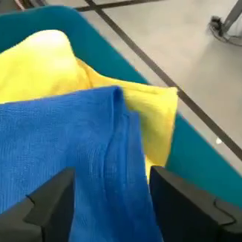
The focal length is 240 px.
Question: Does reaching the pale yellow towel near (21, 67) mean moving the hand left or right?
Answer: To center on the pale yellow towel near (21, 67), the arm must translate left.

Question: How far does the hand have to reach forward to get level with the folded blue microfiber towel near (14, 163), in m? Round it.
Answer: Only counting the approach direction, the folded blue microfiber towel near (14, 163) is forward of the fingertip plane by 0.03 m.

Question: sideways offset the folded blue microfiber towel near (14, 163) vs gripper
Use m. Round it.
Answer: The side offset from the fingertips to the folded blue microfiber towel near (14, 163) works out to 0.05 m to the left.

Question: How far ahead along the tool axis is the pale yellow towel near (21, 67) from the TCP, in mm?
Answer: The forward distance from the fingertips along the tool axis to the pale yellow towel near (21, 67) is 96 mm.

